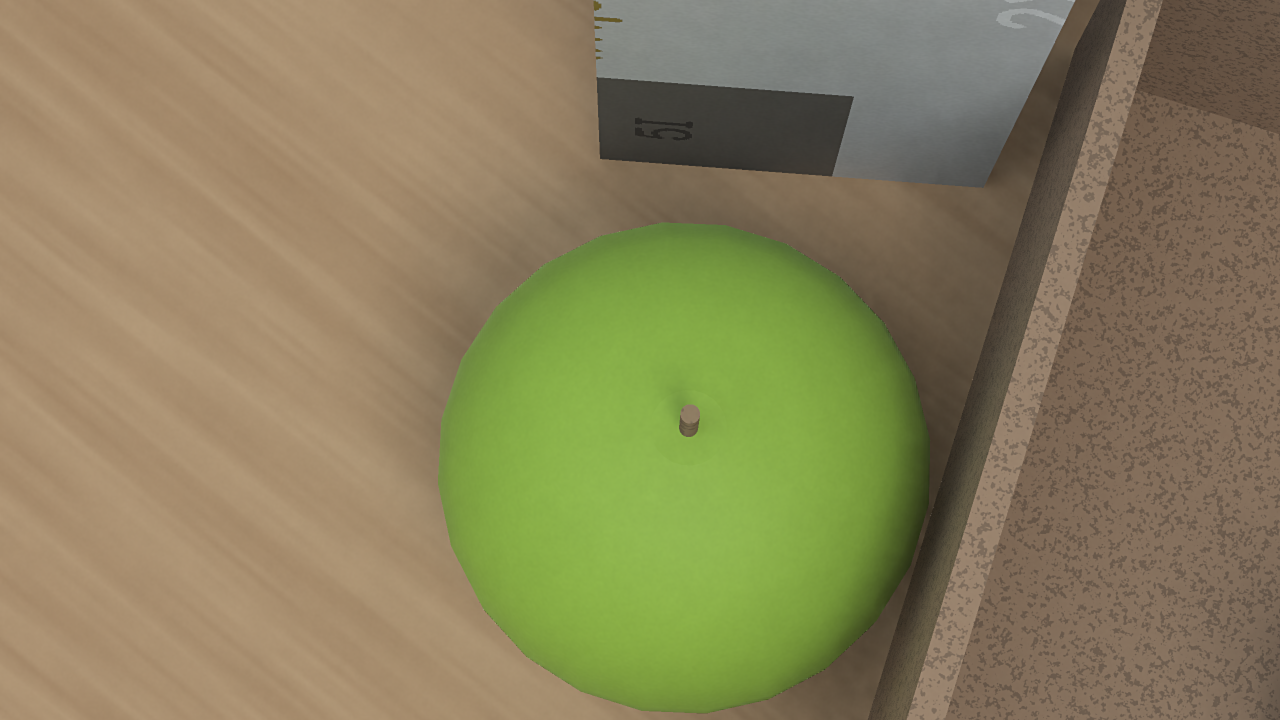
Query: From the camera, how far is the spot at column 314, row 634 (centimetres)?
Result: 41.5 cm
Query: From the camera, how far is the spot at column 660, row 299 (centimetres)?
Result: 36.4 cm
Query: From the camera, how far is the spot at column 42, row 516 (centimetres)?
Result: 41.9 cm
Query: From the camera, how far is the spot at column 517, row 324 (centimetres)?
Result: 37.1 cm
